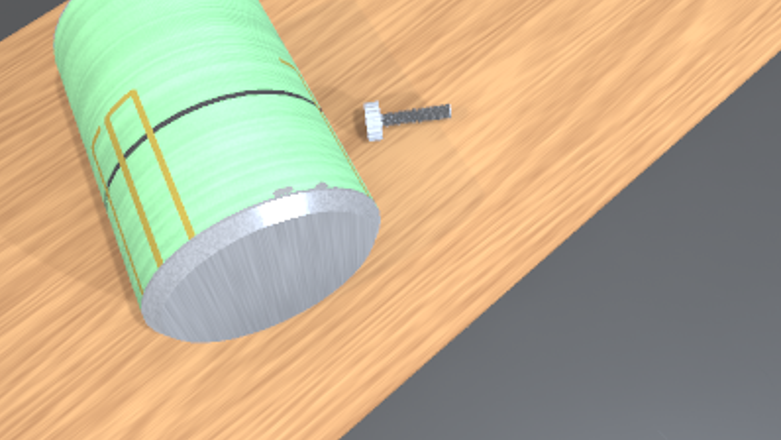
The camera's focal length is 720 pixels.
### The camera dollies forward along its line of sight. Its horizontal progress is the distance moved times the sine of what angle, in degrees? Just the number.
26

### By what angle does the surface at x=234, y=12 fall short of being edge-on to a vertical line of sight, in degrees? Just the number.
48

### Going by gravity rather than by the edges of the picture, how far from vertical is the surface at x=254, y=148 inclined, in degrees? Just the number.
72

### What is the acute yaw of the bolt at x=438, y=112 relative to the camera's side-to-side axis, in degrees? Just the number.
7

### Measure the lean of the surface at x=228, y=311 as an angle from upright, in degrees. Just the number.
0

